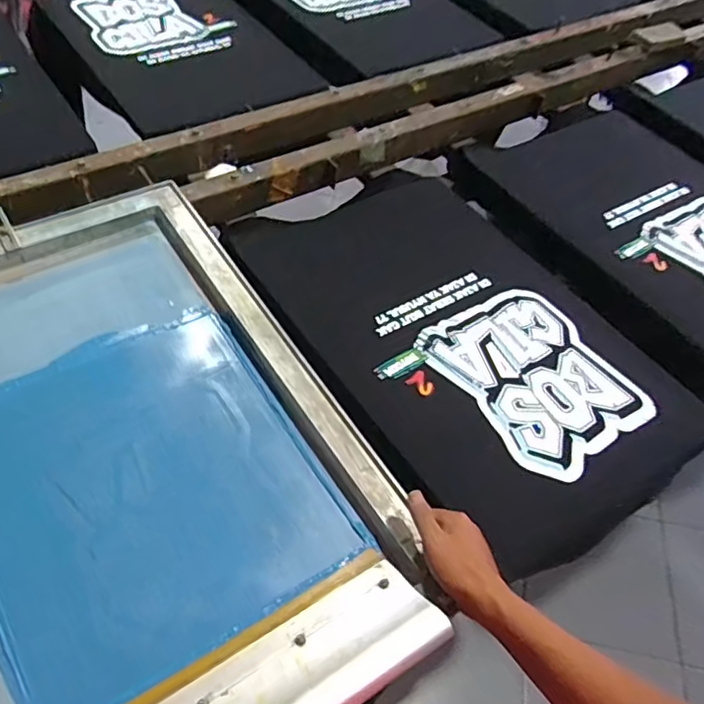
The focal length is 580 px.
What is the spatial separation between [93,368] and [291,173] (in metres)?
0.490

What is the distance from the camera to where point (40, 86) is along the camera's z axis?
43.79 inches

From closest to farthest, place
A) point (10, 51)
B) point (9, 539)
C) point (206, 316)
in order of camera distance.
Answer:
point (9, 539) → point (206, 316) → point (10, 51)

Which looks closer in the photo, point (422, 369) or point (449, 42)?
point (422, 369)

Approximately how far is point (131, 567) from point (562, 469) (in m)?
0.508

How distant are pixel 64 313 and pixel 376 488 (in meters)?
0.441

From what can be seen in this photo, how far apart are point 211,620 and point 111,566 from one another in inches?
4.53

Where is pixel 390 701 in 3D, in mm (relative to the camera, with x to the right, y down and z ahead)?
(91, 826, 1299)

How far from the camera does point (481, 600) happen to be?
507 millimetres

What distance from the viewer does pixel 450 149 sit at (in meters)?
1.211

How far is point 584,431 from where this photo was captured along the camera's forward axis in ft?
2.494

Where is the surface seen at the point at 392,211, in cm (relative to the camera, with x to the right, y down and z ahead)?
(6.5, -23.7, 104.5)

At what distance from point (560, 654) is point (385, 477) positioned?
0.232 meters

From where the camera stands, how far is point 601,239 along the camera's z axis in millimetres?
1031

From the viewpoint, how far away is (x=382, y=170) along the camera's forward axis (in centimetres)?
110.2

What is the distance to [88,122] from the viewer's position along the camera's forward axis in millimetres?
1332

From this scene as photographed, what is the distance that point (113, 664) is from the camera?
484 mm

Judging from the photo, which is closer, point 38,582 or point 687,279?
point 38,582

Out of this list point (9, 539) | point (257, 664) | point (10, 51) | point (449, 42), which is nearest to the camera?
point (257, 664)

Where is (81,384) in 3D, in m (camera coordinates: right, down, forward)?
(-0.310, 0.038, 0.634)

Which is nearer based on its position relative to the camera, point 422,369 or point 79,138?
point 422,369

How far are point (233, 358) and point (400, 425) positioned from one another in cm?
22.9

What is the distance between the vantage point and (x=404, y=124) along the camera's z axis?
1086mm
